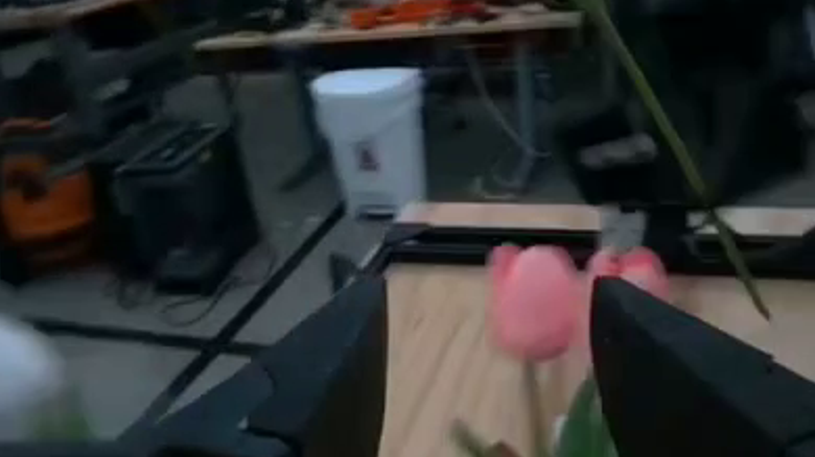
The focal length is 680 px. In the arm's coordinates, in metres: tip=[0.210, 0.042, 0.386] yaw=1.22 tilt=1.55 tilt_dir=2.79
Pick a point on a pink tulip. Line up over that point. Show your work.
Pink tulip: at (533, 299)
Where the gripper would land: below the picture
Gap right in the picture ~ 0.019 m
Gap up in the picture ~ 0.132 m
Picture right, in the arm's axes = (cos(yaw), sin(yaw)) = (cos(1.22), sin(1.22)) = (0.344, 0.939)
Picture up, in the arm's axes = (-sin(yaw), cos(yaw)) = (-0.939, 0.344)
Move = gap right * picture right + gap up * picture up = 0.019 * (0.344, 0.939) + 0.132 * (-0.939, 0.344) = (-0.117, 0.063) m
New position = tip + move = (0.210, 0.042) + (-0.117, 0.063) = (0.093, 0.105) m
Length of the move = sqrt((-0.117)**2 + 0.063**2) = 0.133 m
Lined up to begin with (within 0.02 m)? 0.133 >= 0.02, so no
